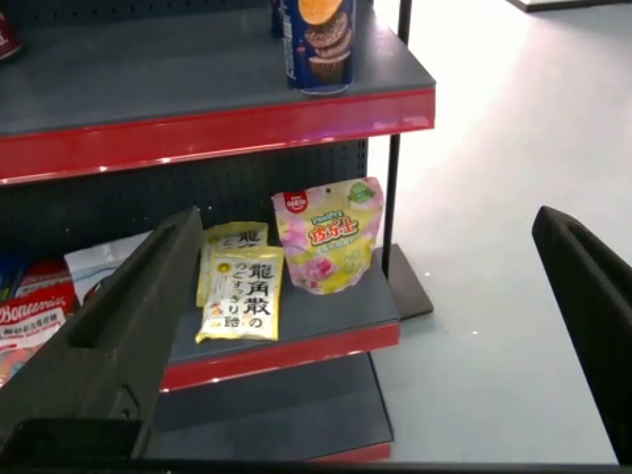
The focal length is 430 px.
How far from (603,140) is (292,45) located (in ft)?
6.960

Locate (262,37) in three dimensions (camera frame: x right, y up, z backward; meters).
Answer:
(-0.064, 0.245, -0.534)

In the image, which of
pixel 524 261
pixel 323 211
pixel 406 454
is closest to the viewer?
pixel 323 211

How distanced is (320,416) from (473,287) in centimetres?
70.0

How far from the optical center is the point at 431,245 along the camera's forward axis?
1552 mm

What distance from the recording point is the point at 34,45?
0.554 metres

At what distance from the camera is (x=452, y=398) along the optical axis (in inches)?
46.11

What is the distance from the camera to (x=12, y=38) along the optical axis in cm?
51.1

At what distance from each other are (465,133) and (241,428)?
1.613 m

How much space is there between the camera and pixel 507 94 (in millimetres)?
2222

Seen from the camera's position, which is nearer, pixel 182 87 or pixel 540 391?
pixel 182 87

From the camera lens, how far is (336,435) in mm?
1002

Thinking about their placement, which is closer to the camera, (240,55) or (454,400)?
(240,55)

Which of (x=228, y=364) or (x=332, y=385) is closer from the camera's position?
(x=228, y=364)

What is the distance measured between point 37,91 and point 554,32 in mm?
3150

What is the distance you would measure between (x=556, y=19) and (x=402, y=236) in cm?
236.0

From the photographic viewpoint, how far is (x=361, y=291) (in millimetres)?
773

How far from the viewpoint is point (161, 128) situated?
1.299ft

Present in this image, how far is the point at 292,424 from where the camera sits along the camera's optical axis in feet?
3.343

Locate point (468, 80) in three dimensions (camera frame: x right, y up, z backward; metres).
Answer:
(0.831, 0.848, -2.318)

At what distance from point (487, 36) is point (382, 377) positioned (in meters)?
2.410

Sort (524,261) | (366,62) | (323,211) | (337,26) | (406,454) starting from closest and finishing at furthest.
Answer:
(337,26) → (366,62) → (323,211) → (406,454) → (524,261)

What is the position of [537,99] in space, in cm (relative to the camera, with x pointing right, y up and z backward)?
(115.4, 71.3, -219.3)
